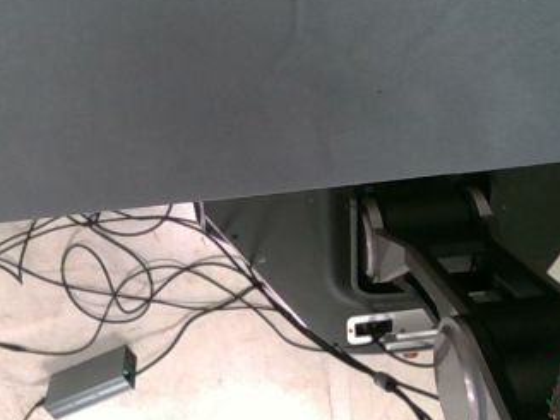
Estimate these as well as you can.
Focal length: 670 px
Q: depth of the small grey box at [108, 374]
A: around 56.7 in
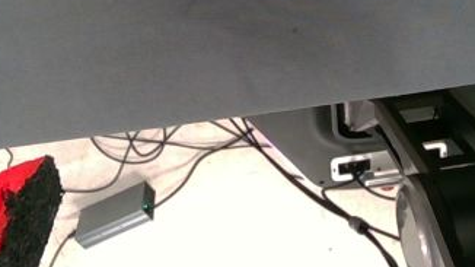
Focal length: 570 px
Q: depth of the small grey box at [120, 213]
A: around 55.3 in
